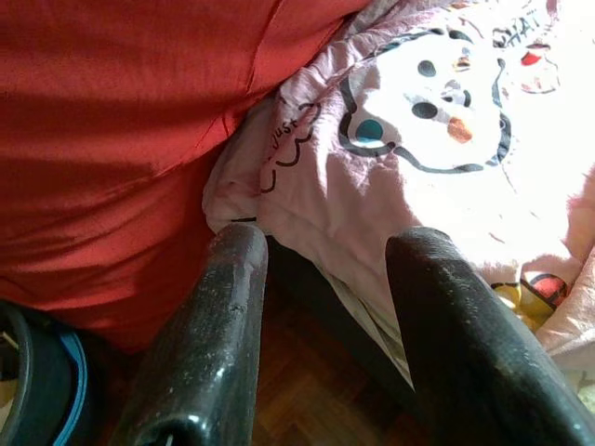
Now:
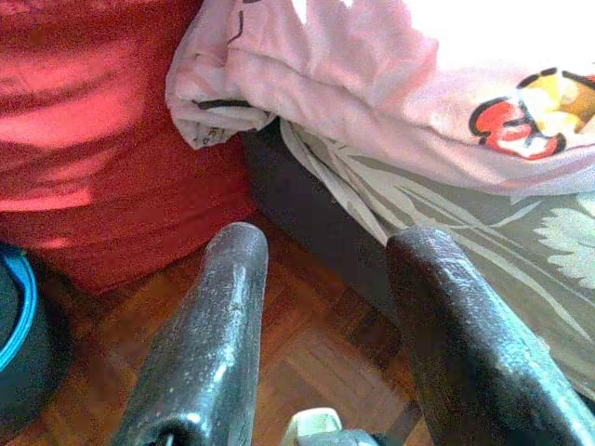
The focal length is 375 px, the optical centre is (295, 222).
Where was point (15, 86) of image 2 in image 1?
[93, 233]
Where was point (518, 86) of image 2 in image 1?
hidden
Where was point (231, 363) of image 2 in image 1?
on the gripper
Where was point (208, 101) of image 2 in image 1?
[240, 219]
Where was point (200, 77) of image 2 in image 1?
[235, 204]
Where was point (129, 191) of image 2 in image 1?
[166, 280]
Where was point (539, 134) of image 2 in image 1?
hidden
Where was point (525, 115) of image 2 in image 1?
hidden
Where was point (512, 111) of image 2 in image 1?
hidden
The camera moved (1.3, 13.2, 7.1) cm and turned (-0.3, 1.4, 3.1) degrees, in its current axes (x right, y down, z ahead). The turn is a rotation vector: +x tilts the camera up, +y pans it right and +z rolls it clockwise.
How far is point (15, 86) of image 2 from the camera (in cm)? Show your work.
Match in image 1: (93, 233)
Lens distortion: small
Corrected for the turn = (93, 233) rotated by (0.3, -1.4, -3.1) degrees = (82, 242)
Shift in y = 242 - 86 = 156 px
Pixels from centre = 242 - 222 = 20 px
Depth = (focal length * move down - pixels from centre * move ahead) / shift = (375 * 13.2 - 20 * 7.1) / 156 = (4950 - 142) / 156 = 4808 / 156 = 30.8 cm
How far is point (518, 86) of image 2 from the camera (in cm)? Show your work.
Match in image 1: hidden, so can't triangulate
Depth by eye: about 22.2 cm
